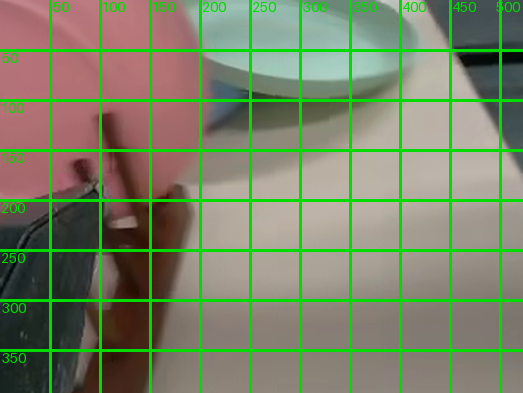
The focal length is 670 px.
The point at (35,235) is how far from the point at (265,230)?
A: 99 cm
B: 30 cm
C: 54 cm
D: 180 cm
B: 30 cm
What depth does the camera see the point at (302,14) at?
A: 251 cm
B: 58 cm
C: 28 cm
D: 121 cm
B: 58 cm
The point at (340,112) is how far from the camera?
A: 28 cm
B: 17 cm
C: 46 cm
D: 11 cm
C: 46 cm
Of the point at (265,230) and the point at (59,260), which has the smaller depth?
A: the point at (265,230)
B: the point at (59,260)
B: the point at (59,260)
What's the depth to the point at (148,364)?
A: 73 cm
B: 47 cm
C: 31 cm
C: 31 cm
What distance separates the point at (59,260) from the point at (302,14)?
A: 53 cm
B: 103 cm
A: 53 cm
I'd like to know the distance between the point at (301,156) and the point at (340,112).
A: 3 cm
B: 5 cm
B: 5 cm
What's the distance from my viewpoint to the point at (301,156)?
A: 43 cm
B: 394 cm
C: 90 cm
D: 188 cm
A: 43 cm
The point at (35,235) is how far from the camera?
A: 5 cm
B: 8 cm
B: 8 cm
